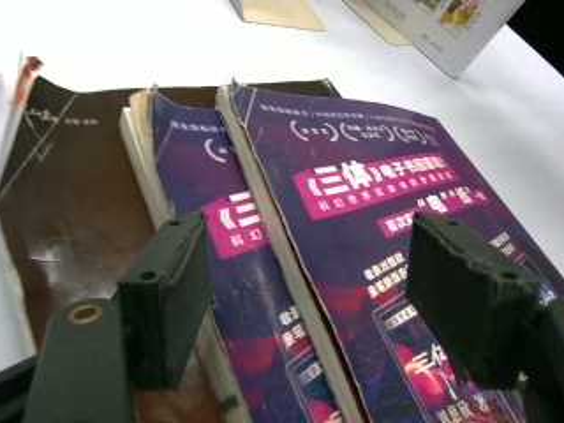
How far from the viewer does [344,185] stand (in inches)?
7.38

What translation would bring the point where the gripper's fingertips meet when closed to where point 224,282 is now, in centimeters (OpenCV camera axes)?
(-2.9, 1.9, 2.7)

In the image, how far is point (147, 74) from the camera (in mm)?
211

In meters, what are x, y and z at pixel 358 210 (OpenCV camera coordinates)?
(0.036, 0.000, 0.182)

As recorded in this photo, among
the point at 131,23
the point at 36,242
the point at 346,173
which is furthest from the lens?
the point at 131,23

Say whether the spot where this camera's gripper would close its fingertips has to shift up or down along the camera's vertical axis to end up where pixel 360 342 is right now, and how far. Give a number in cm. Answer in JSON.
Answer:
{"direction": "down", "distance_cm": 4.0}

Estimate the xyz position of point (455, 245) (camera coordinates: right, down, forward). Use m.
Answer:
(0.038, 0.007, 0.083)

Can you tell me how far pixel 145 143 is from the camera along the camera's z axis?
15.6cm

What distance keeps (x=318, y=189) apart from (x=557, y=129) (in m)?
0.382

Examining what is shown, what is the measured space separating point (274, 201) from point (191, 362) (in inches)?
2.74

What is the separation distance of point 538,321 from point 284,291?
3.74 inches

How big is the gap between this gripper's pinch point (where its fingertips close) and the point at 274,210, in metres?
0.049

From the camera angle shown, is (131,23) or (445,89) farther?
(445,89)

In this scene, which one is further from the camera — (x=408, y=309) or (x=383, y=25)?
(x=383, y=25)

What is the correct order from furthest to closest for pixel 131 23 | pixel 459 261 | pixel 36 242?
pixel 131 23
pixel 36 242
pixel 459 261

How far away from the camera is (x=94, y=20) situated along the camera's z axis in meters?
0.221

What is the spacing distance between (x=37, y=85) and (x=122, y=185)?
0.054m

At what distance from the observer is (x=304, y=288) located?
0.146 metres

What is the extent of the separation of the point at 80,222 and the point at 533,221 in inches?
11.67

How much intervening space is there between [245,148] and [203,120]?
0.029 m

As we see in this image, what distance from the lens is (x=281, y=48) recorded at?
0.286 metres

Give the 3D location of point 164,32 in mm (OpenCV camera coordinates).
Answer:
(-74, -114, 241)

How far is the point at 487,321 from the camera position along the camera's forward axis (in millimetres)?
71

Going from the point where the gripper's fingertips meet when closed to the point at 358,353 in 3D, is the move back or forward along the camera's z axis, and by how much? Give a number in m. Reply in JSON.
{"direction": "forward", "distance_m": 0.022}

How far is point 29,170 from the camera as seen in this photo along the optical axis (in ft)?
0.461

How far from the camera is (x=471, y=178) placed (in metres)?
0.253

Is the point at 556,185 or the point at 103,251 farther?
the point at 556,185
